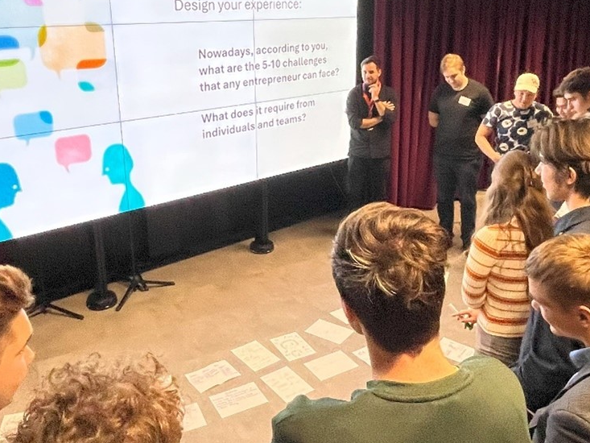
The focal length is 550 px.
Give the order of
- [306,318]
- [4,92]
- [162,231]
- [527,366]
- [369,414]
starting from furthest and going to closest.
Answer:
1. [162,231]
2. [306,318]
3. [4,92]
4. [527,366]
5. [369,414]

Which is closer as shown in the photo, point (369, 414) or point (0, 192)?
point (369, 414)

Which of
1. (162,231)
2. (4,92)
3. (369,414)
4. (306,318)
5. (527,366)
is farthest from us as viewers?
(162,231)

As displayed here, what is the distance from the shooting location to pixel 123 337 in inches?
128

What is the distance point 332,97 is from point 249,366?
2311mm

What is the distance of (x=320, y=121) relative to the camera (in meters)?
4.33

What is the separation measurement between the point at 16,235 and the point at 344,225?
2668 mm

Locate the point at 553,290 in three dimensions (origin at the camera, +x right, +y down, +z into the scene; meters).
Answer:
(0.56, 0.14, 1.22)

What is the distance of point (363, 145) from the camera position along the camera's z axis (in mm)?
4319

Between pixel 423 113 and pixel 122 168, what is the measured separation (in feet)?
9.94

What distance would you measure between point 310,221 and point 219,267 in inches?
44.5

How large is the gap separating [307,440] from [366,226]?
341 millimetres

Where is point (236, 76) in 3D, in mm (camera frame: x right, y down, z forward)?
(-404, -998, 3682)

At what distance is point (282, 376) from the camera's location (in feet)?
9.43

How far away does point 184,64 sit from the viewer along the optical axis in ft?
11.1

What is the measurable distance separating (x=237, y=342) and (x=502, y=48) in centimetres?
445

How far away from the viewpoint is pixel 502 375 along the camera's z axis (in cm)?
93

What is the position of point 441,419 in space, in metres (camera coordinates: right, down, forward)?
(0.21, 0.28, 0.84)

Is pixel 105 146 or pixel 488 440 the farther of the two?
pixel 105 146

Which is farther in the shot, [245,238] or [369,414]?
[245,238]

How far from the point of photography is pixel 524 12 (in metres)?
5.84

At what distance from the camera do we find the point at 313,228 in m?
4.77

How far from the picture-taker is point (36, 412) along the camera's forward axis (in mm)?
831
